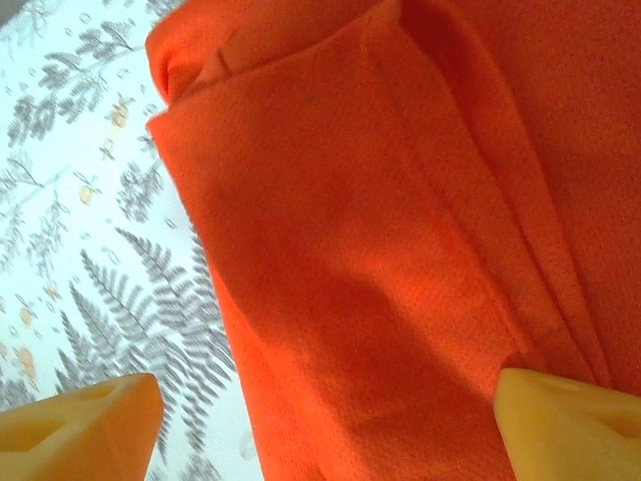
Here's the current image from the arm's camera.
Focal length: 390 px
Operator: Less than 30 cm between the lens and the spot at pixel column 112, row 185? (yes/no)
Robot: Yes.
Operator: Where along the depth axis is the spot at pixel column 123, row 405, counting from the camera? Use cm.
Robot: 7.8
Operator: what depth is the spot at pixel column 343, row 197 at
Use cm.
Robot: 10.1
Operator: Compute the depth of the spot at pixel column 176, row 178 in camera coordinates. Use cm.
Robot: 11.4
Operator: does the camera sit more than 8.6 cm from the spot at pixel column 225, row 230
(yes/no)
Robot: Yes.
